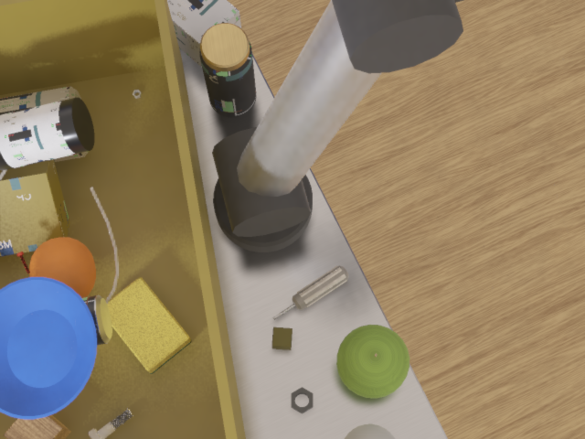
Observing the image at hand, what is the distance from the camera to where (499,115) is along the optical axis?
82.19 inches

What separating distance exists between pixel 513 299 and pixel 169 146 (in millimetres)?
932

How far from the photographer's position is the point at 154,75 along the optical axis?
131.9 cm

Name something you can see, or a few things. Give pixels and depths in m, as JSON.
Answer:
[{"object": "block", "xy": [281, 338], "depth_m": 1.204}, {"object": "sponge", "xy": [146, 326], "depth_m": 1.199}]

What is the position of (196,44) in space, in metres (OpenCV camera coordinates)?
(-0.116, -0.213, 1.259)

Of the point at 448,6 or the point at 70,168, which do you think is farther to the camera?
the point at 70,168

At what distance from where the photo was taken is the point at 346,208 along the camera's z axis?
2035 millimetres

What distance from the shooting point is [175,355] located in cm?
121.9

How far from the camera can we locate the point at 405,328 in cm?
196.8

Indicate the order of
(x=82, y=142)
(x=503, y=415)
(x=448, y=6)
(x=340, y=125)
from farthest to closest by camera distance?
1. (x=503, y=415)
2. (x=82, y=142)
3. (x=340, y=125)
4. (x=448, y=6)

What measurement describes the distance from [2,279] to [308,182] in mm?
387

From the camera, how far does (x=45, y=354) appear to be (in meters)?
1.077

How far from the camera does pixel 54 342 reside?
3.533 feet

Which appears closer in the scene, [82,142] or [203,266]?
[203,266]

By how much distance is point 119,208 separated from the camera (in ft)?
4.168

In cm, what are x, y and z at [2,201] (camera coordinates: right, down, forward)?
(-33.1, -2.0, 117.7)

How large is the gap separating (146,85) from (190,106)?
0.206 feet

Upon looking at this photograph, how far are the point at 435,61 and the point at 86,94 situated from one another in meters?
0.995
